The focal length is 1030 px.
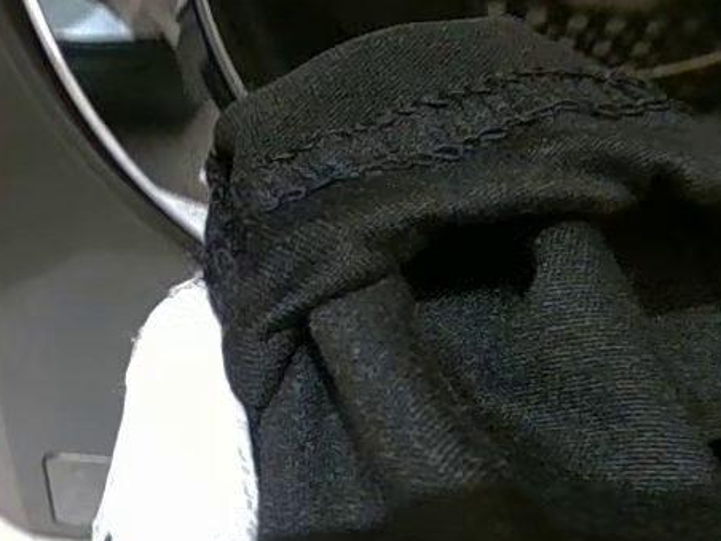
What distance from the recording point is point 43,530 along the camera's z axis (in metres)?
0.712

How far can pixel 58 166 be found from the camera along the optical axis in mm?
415

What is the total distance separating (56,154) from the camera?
0.408 meters

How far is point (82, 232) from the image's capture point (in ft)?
1.467

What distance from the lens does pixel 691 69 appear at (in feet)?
1.397

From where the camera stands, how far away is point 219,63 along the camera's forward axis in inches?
14.77

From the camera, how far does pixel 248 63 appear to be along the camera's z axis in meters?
0.379

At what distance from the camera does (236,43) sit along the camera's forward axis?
1.219 feet

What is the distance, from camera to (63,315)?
0.499 meters
